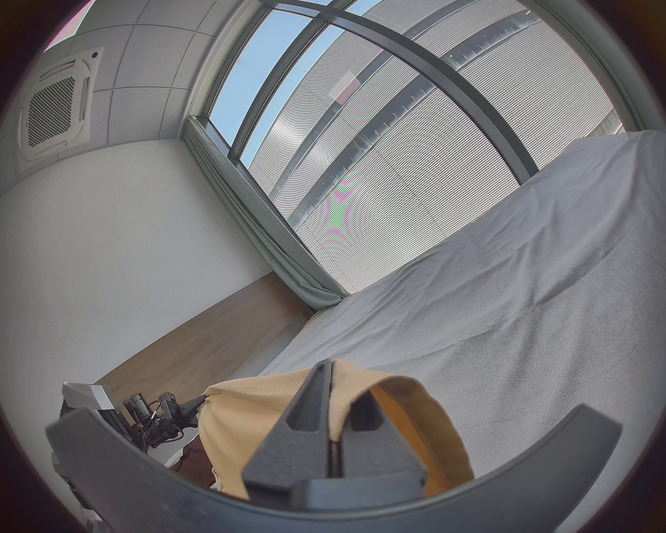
What's the distance to the surface at column 232, row 207 from the camera position? (Unit: millimetres) A rough figure will do. Answer in JSON. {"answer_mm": 1329}
what depth is the surface at column 324, row 256 at
(Unit: millimetres) A rough figure will do. Answer in JSON. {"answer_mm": 1307}
From the camera's point of view, is the surface at column 336, row 284 more than 700 mm away? Answer in JSON. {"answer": true}
depth of the surface at column 368, row 256 relative to the surface at column 393, row 300, how much more
(Unit: millimetres) A rough figure will do. Answer in JSON. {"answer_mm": 526}
Can you tell how far the surface at column 349, row 126 is from the camera? (Unit: millimetres) A rough figure will do. Answer in JSON. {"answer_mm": 927}
Find the distance between the surface at column 366, row 257 and the camera. (Unit: millimetres) A rough figure will do. Answer in JSON. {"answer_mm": 1161}
How far would I have to move to get from the surface at column 366, row 257 to the surface at column 349, row 126 in a straight line? (Unit: millimetres) A rough figure will do. Answer in JSON. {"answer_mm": 838}
